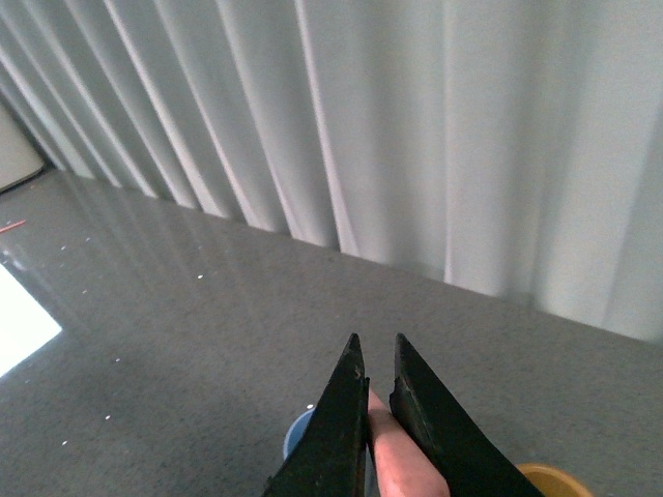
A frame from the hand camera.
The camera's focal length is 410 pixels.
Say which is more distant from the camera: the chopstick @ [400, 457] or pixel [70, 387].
Pixel [70, 387].

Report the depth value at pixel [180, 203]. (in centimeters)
Approx. 104.2 centimeters.

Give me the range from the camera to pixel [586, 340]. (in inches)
Approx. 20.5 inches.

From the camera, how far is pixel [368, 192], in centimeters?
Approx. 63.0 centimeters.

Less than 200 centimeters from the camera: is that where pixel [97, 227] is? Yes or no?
Yes.

